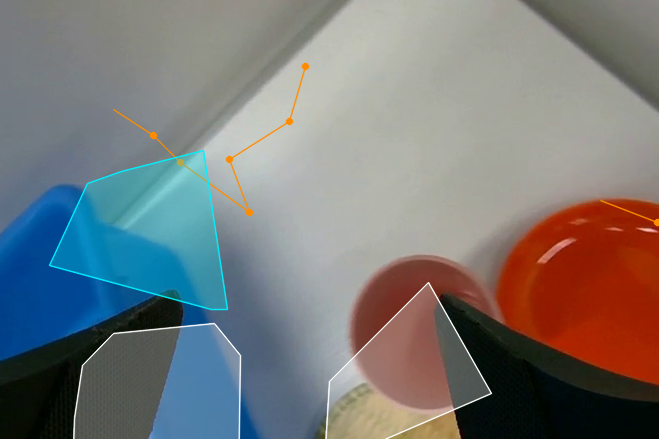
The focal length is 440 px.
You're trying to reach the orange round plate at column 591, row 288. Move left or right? right
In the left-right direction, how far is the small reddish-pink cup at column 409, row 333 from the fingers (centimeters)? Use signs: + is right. 6.9
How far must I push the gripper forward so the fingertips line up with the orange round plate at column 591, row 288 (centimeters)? 9.7
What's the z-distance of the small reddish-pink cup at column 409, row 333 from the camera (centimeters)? 32.4
